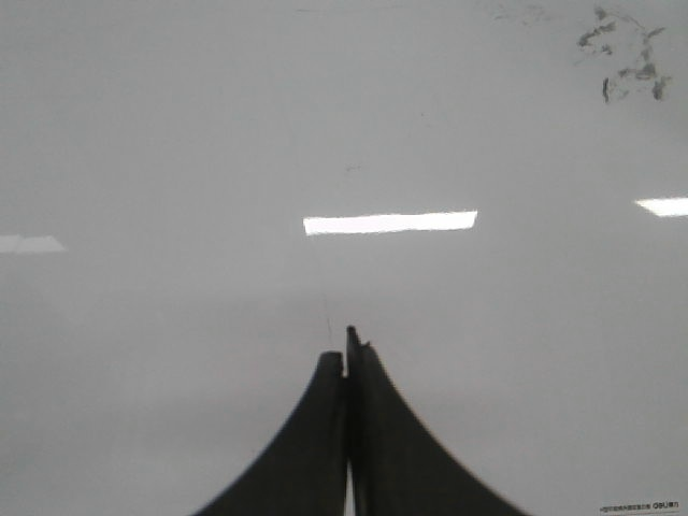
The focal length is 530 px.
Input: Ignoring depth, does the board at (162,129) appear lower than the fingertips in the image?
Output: No.
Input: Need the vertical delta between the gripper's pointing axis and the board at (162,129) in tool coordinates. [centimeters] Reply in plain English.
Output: In the eye-in-hand camera, the up/down gap between the gripper's aim and the board at (162,129) is 2.4 cm up.
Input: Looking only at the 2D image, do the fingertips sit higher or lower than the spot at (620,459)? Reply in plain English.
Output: In the 2D image, the fingertips appear higher than the spot at (620,459).
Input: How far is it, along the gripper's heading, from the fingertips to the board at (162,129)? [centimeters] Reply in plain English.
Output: Looking down the gripper's axis, the fingertips are behind the board at (162,129) by 22.7 cm.
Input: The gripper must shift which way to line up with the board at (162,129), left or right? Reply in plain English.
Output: Horizontally, the board at (162,129) is offset from the gripper to the left.
